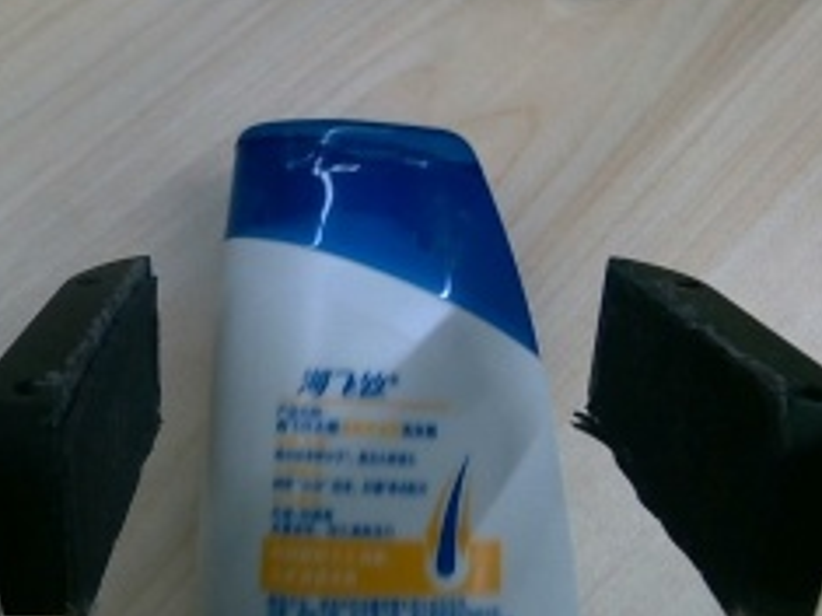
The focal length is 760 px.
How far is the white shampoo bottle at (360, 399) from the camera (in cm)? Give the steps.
Real span ≈ 5.1 cm
Endpoints: (215, 399), (547, 399)
Span in the image = 547 - 215 = 332 px
Distance = focal length × real span / span in the image = 760 × 5.1 / 332 = 11.7 cm
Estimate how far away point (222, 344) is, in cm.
11.7
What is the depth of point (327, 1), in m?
0.16
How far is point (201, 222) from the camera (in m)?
0.15
